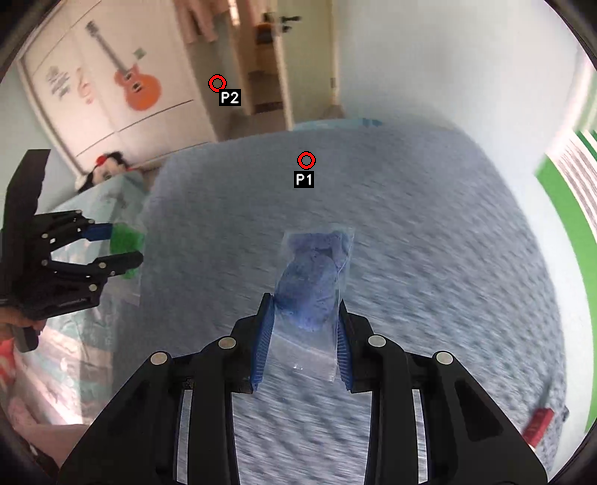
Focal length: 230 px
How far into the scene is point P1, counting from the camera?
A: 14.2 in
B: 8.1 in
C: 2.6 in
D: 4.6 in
A
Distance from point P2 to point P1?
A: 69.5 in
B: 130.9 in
A
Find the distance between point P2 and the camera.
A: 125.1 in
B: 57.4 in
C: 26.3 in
B
